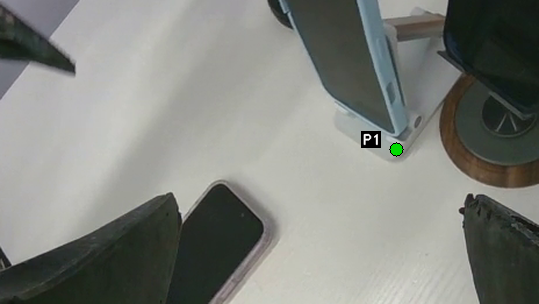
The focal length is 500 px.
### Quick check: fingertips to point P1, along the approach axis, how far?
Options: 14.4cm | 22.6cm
14.4cm

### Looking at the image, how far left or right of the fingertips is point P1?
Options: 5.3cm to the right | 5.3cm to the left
5.3cm to the right

